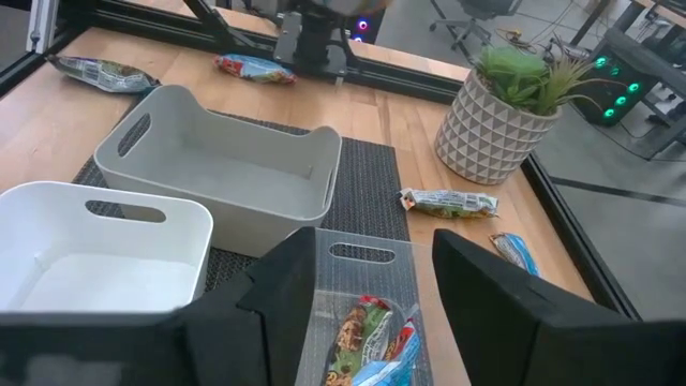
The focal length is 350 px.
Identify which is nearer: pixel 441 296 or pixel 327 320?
pixel 441 296

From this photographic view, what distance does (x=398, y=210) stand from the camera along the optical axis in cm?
42.9

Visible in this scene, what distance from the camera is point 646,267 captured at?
1868mm

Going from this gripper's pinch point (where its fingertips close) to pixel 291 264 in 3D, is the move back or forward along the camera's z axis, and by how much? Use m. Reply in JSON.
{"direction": "back", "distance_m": 0.031}

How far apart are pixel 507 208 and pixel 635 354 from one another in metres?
0.491

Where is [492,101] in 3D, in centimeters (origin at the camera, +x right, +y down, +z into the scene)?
(18.8, -11.4, 43.3)

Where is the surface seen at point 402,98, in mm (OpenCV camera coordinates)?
(110, -172, 635)

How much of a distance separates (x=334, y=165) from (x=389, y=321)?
154 millimetres

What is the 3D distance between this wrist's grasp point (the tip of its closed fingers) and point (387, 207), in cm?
32.3

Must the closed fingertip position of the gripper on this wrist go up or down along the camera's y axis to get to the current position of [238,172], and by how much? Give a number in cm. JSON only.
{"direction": "up", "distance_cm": 4.2}

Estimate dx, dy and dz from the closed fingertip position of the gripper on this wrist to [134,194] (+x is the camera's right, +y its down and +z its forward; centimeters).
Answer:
(-16.7, -1.7, 14.8)

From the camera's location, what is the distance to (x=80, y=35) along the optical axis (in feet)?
1.714

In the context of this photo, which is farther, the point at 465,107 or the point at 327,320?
the point at 465,107

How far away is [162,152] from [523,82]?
44.0 centimetres

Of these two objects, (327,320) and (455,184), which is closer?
(327,320)

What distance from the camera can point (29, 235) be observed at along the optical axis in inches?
9.96

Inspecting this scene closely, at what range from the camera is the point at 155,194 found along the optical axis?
0.911 feet

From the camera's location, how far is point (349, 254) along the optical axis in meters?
0.322

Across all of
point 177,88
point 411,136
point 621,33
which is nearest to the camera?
point 177,88

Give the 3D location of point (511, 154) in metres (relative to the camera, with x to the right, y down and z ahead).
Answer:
(0.230, -0.050, 0.468)

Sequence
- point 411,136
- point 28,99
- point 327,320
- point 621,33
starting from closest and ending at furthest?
point 327,320 → point 28,99 → point 411,136 → point 621,33

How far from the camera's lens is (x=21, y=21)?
0.506 meters

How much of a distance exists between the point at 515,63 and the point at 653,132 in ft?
11.522

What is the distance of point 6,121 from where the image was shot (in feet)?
1.237

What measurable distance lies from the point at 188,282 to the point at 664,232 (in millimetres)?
2842

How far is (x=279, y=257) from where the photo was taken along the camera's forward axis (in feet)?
0.268

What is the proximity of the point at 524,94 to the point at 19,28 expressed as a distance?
70.6cm
